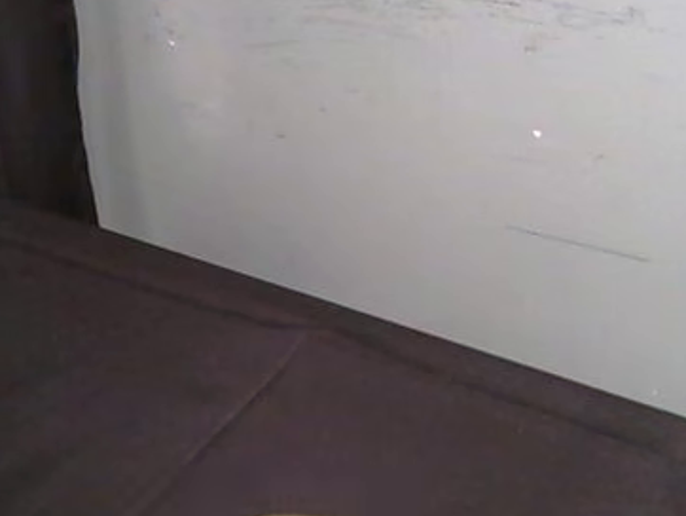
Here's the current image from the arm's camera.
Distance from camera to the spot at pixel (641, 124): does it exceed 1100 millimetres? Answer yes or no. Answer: no
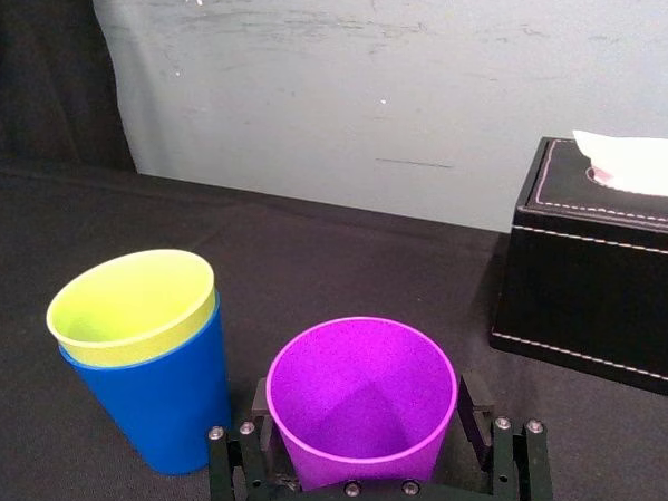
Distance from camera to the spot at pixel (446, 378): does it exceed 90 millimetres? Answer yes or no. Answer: yes
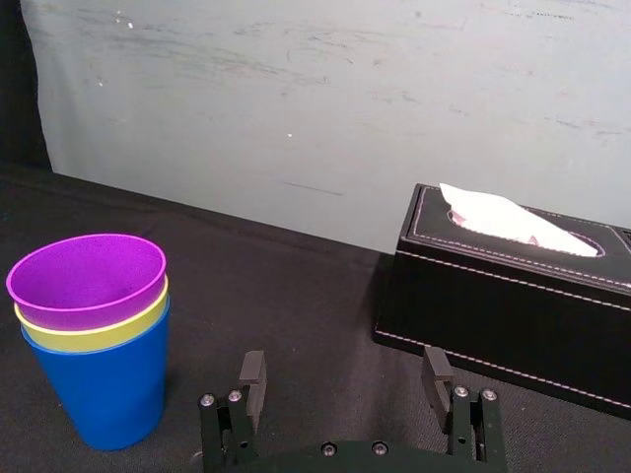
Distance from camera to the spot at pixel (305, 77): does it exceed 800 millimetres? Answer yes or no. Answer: no
